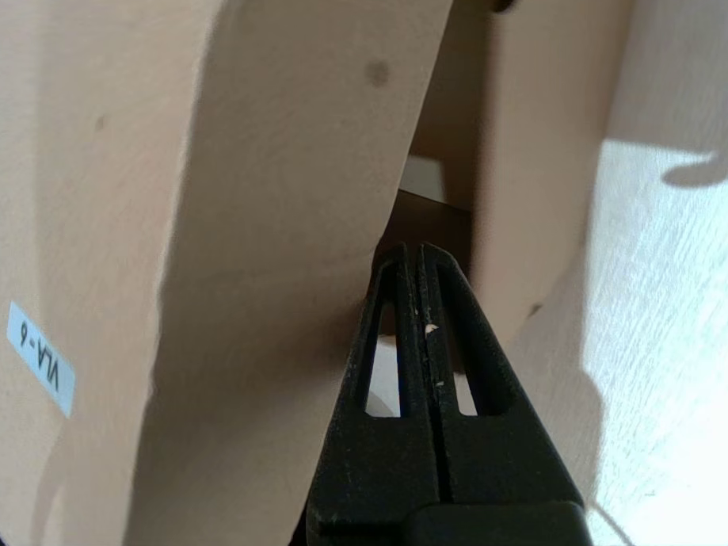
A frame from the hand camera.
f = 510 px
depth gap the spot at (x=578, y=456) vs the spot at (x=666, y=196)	14.0 cm
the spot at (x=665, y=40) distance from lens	22.3 cm
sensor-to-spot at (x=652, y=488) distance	36.4 cm
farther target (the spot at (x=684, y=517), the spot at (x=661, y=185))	the spot at (x=684, y=517)
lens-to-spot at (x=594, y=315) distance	32.1 cm
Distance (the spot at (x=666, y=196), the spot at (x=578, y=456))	23.1 cm
